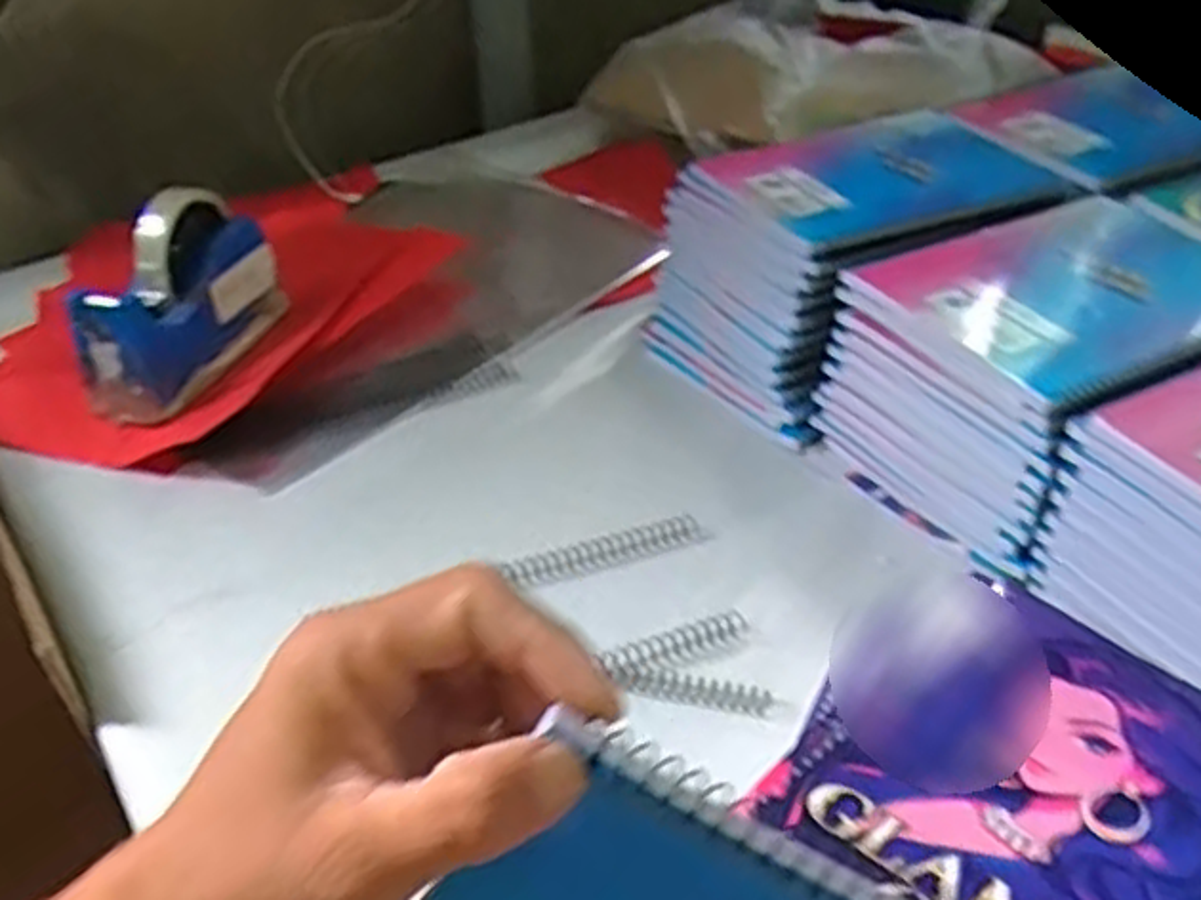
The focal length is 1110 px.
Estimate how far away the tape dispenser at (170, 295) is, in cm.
74.9
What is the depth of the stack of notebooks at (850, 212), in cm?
75.1
